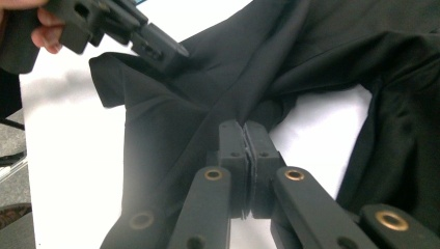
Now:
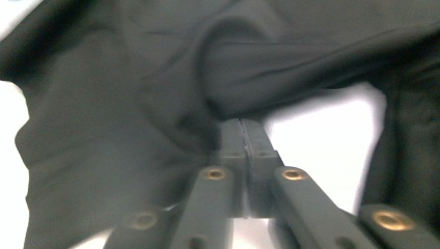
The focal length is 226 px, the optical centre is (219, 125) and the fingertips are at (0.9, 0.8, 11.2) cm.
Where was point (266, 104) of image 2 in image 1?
[275, 106]
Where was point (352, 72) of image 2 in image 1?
[341, 70]
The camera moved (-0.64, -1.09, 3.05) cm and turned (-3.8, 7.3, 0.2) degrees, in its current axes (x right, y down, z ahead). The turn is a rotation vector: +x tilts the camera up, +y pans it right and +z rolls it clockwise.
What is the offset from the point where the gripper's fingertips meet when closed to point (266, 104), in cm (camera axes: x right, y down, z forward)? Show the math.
Same point in image 1: (275, 106)
Lens distortion: small
Without the rotation = (275, 106) rotated by (3.8, -7.3, -0.2) degrees = (245, 91)
Disparity in x = 245 - 266 = -21 px
Pixels from centre = 245 - 219 = 26 px
Depth = (focal length · move right - pixels from centre · move ahead) / disparity = (226 · (-0.64) - 26 · 3.05) / (-21) = (-144.64 - 79.3) / (-21) = -223.94 / (-21) = 10.7 cm
Right of the camera = (x - centre x) · depth / focal length = (266 - 219) · 10.7 / 226 = 2.2 cm
Down from the camera = (y - centre y) · depth / focal length = (104 - 125) · 10.7 / 226 = -1.0 cm
From the fingertips = (right, down, depth) - fingertips = (2.2, -1.0, 10.7) - (0.9, 0.8, 11.2) = (1.3, -1.8, -0.5) cm
Between the fingers? no
